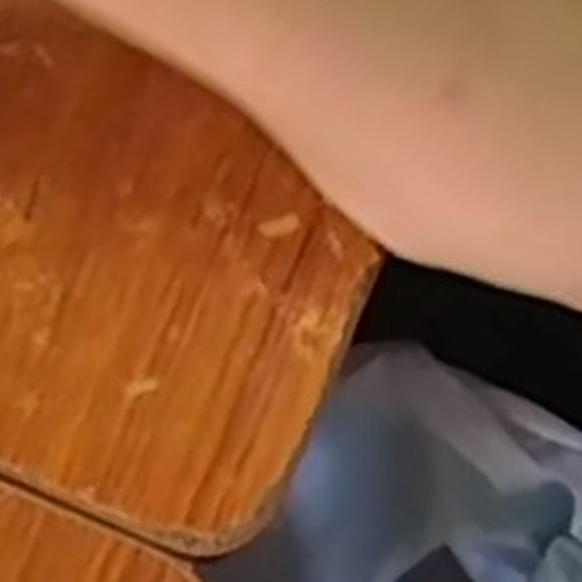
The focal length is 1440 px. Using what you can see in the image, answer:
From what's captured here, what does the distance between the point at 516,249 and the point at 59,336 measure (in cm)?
11.0

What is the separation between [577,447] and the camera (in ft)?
1.383

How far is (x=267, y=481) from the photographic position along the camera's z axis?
335 mm

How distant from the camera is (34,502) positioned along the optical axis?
1.089 feet

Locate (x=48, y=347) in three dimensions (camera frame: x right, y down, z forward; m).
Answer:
(-0.058, 0.014, 0.341)

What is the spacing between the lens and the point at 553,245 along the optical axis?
13.23 inches

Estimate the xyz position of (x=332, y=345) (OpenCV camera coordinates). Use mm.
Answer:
(10, 13, 347)

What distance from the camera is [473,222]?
1.095 feet

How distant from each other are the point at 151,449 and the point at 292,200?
0.233ft

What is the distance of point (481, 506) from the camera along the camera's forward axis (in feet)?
1.422

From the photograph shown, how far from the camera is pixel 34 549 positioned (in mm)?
331

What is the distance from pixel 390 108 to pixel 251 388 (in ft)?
0.246

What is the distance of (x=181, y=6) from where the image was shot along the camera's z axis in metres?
0.303

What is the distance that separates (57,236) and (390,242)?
8.1 cm

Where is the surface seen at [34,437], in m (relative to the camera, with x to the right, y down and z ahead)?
(-0.061, 0.035, 0.335)

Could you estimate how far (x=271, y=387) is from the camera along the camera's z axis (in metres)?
0.343

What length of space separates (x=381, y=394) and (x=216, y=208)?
0.114 meters

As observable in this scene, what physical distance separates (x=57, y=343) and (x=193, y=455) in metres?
0.042
